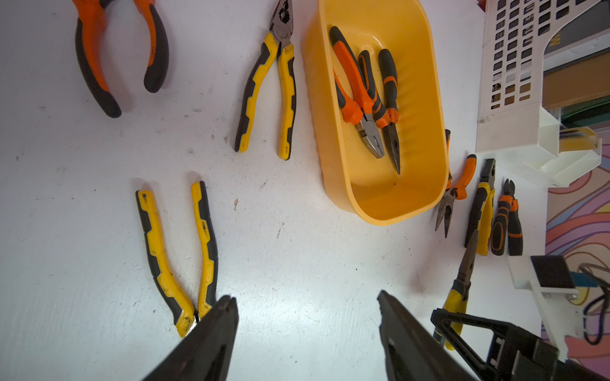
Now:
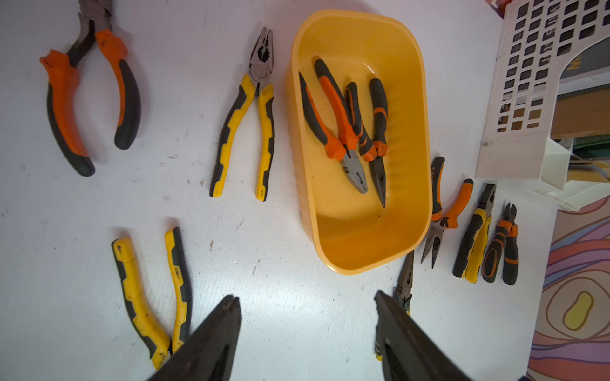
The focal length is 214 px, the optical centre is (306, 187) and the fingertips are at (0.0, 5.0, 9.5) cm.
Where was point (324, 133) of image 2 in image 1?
[342, 95]
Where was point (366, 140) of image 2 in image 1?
[380, 106]
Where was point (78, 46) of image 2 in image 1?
out of view
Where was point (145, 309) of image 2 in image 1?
[170, 266]
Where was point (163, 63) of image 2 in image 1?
[188, 18]
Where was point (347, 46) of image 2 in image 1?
[357, 17]
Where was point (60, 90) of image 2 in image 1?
[90, 26]
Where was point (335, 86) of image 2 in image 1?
[350, 51]
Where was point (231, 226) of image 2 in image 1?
[255, 185]
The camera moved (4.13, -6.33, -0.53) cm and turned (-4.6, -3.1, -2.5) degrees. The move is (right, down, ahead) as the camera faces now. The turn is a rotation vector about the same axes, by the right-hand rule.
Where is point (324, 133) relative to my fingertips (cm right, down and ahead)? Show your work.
Match in image 1: (342, 95)
Lens distortion: small
With the camera's turn undone = (342, 95) rotated by (4.6, 3.1, 2.5) degrees = (360, 75)
Parallax in y = 75 − 133 = -58 px
Pixels from centre = 75 − 187 = -112 px
Depth = (focal length × move down − pixels from centre × move ahead) ÷ parallax = (214 × (-6.33) − (-112) × (-0.53)) ÷ (-58) = (-1354.62 − 59.36) ÷ (-58) = -1413.98 ÷ (-58) = 24.4 cm
Right of the camera ≈ 2.0 cm
Down from the camera ≈ -5.7 cm
Offset = (right, down, depth) − fingertips = (2.0, -5.7, 24.4) − (0.0, 5.0, 9.5) = (2.0, -10.7, 14.9) cm
If I closed now, would that point be between the fingertips? no
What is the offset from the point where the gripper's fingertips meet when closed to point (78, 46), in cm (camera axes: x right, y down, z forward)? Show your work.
Match in image 1: out of view, so can't triangulate
Estimated depth ≈ 17.3 cm
Right of the camera ≈ -18.5 cm
Down from the camera ≈ -10.7 cm
Offset = (right, down, depth) − fingertips = (-18.5, -10.7, 17.3) − (0.0, 5.0, 9.5) = (-18.5, -15.7, 7.8) cm
If I closed now, would that point be between the fingertips? no
